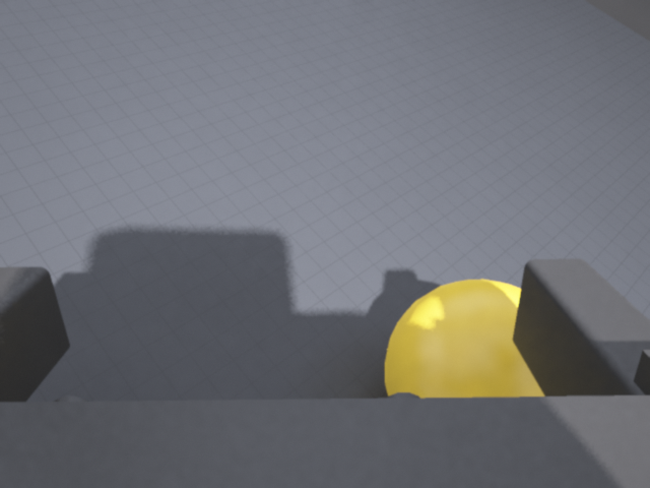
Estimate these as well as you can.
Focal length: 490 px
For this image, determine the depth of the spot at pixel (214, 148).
It's about 22 cm away.
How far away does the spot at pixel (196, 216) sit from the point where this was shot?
The depth is 19 cm.
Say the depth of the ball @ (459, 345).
Depth: 13 cm.
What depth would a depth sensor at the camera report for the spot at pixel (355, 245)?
Somewhere near 20 cm.
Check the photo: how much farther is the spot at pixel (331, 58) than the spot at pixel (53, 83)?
I'd say 7 cm.
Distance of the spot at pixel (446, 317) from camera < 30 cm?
Yes
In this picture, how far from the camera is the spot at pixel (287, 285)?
18 cm, roughly.
